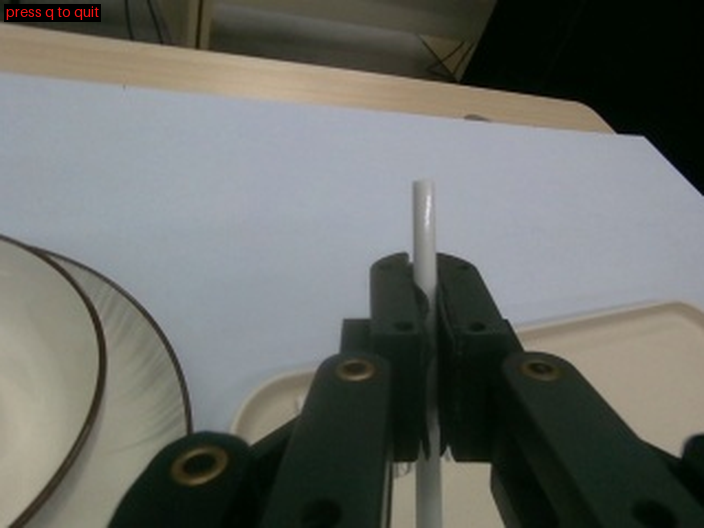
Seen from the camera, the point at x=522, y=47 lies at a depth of 1.385 meters.
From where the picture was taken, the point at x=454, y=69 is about 2.171 meters away.
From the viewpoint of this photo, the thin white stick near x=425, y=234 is 0.103 meters away.
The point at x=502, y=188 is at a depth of 0.412 meters.
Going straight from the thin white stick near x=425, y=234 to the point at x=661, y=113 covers 1.242 meters.
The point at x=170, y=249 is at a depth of 0.264 meters.
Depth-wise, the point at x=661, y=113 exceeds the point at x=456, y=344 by 0.990 meters.
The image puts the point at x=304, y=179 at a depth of 0.336 meters.
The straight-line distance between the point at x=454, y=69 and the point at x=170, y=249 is 2.180 meters.
